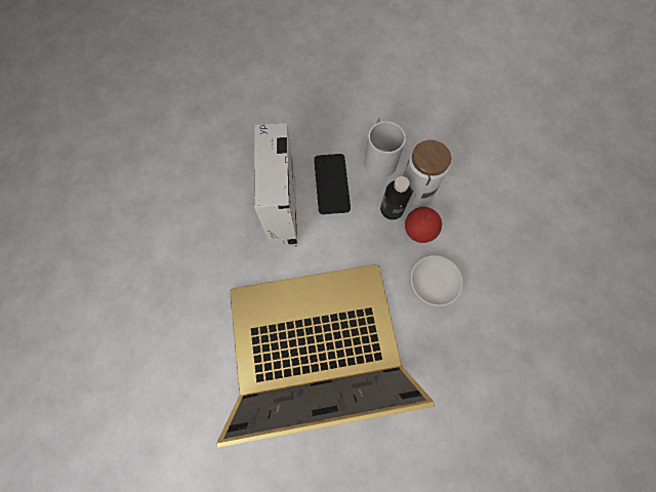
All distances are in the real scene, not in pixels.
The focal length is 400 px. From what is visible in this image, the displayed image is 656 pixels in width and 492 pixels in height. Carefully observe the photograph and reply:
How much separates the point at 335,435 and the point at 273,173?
0.524 m

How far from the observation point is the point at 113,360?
83.2 cm

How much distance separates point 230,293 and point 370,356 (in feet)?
1.085

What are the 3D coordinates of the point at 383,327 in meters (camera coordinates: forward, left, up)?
(0.845, -0.119, -0.174)

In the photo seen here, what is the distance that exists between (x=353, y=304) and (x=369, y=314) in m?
0.040

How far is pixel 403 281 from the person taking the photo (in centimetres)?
89.0

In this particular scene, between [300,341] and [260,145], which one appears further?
[300,341]

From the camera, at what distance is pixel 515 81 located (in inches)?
42.24

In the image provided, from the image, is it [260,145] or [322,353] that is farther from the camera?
[322,353]

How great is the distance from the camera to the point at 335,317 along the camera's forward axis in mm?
850

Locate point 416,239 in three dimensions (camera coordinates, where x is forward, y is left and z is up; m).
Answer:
(0.878, -0.197, 0.015)

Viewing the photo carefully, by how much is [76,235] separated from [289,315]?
537mm

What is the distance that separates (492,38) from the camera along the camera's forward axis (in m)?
1.122

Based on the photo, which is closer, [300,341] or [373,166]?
[300,341]

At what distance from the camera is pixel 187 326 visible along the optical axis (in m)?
0.855

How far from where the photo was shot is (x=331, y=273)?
883 mm

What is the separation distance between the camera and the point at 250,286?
87.2 cm
